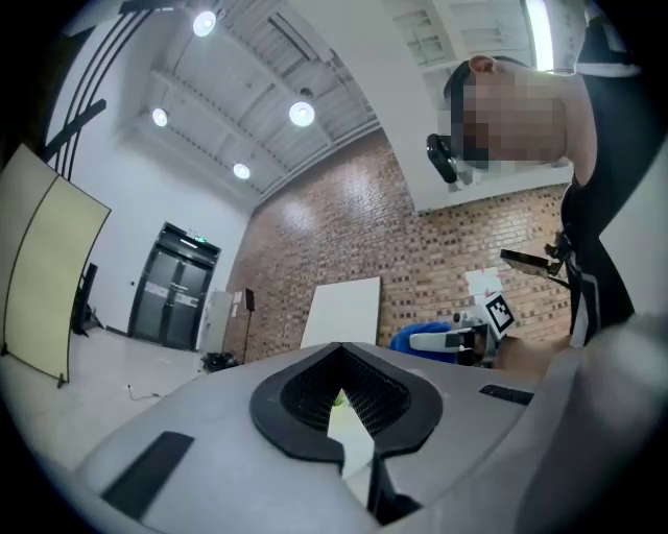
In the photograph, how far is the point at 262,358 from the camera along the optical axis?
7.352 ft

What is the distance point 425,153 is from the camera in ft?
3.494
